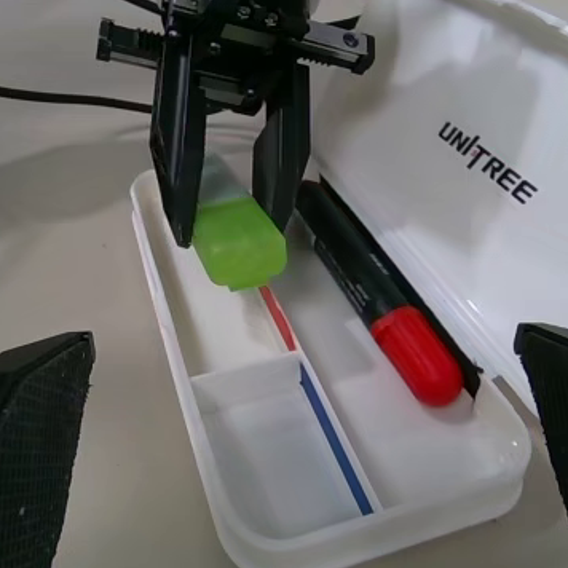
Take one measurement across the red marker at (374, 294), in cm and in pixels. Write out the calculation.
True span: about 1.6 cm
Edges: (356, 307), (394, 281)
Span in pixels = sqrt((394 - 356)^2 + (307 - 281)^2) = 46 px
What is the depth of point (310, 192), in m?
0.265
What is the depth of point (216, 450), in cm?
19.0
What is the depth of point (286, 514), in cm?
17.3
